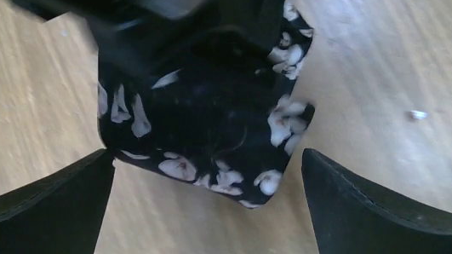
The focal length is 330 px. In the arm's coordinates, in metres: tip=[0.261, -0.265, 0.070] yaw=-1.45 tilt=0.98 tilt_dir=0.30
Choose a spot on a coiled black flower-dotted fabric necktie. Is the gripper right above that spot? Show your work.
Coiled black flower-dotted fabric necktie: at (216, 124)
Spot straight below the gripper: (207, 157)
Error right in the image ≈ 0.011 m
Error up in the image ≈ 0.014 m
Image right, in the arm's axes = (cos(yaw), sin(yaw)) = (cos(-1.45), sin(-1.45)) = (0.121, -0.993)
Image up, in the arm's axes = (-sin(yaw), cos(yaw)) = (0.993, 0.121)
Move = error right * image right + error up * image up = 0.011 * (0.121, -0.993) + 0.014 * (0.993, 0.121) = (0.015, -0.009) m
Target = tip + move = (0.261, -0.265) + (0.015, -0.009) = (0.276, -0.274) m
Distance to move = sqrt(0.015^2 + (-0.009)^2) = 0.017 m
Lined up (within 0.02 m)? 0.017 < 0.02, so yes
